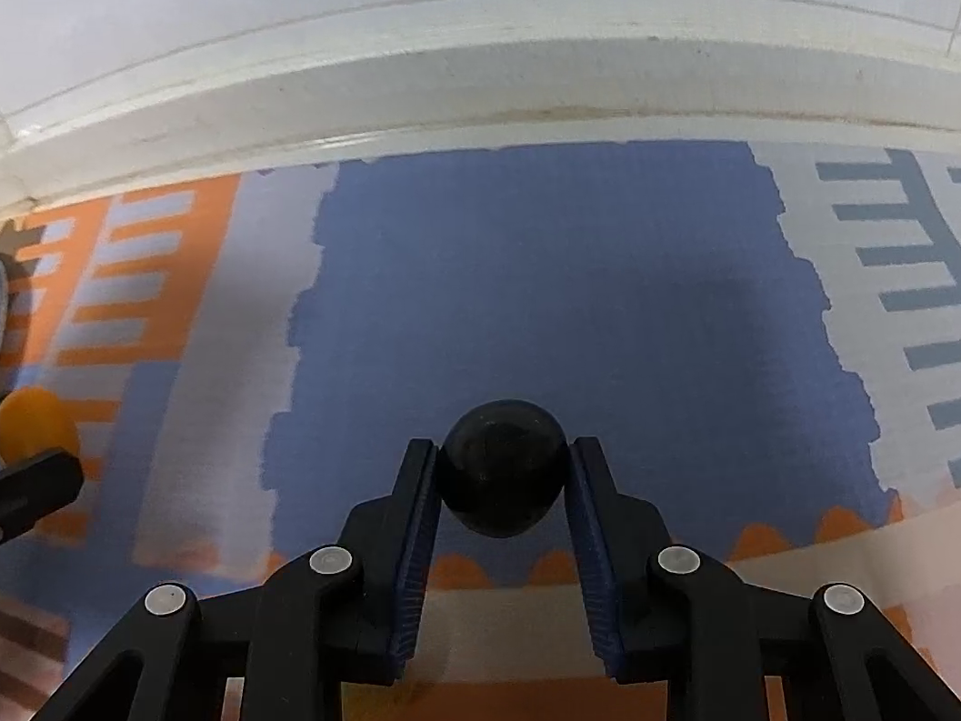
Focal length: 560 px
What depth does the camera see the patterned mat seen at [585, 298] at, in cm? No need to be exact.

Approx. 19 cm.

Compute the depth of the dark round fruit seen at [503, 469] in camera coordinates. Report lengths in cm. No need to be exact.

Approx. 10 cm.

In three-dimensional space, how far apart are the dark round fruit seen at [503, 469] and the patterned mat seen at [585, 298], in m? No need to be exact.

Approx. 0.10 m.

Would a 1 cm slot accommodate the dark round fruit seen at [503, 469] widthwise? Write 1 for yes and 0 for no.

0

